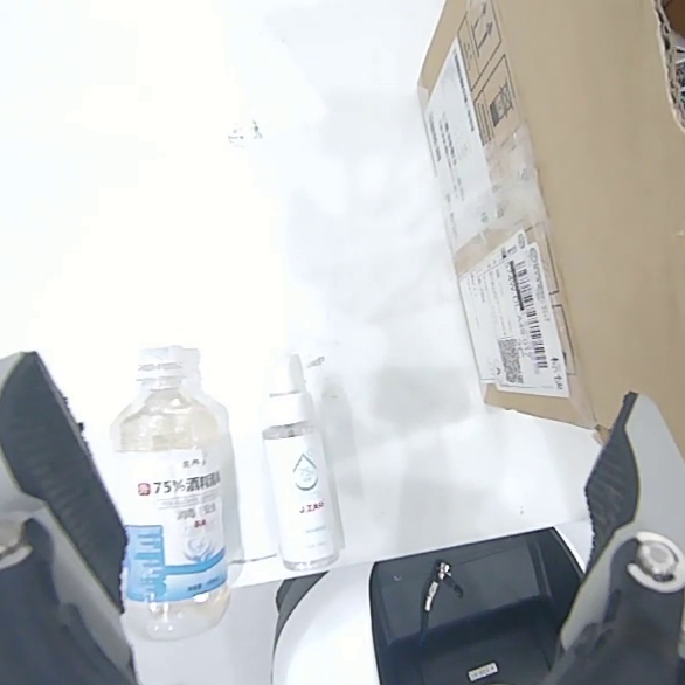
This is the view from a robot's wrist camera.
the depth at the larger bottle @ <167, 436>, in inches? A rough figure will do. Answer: 14 in.
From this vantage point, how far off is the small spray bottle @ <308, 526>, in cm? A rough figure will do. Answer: 36 cm.
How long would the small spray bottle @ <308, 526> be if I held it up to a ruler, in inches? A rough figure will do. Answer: 6 in.
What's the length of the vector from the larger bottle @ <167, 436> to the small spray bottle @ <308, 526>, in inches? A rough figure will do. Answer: 4 in.
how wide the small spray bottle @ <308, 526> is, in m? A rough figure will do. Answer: 0.04 m.
